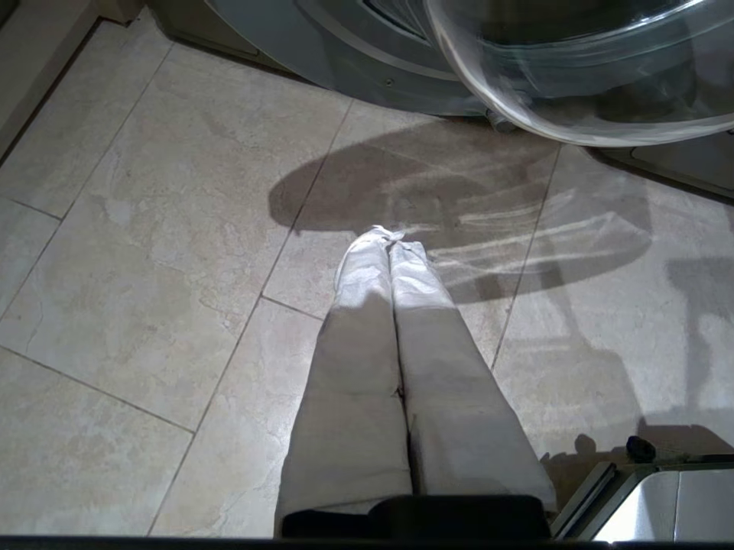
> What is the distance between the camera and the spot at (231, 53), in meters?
0.829
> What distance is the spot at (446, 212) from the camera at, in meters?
0.753
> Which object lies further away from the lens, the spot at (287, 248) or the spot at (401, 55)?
spot at (287, 248)
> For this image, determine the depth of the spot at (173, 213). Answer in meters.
0.746
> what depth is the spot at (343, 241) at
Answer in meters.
0.739
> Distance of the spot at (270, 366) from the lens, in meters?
0.675
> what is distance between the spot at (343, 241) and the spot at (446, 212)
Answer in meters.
0.160
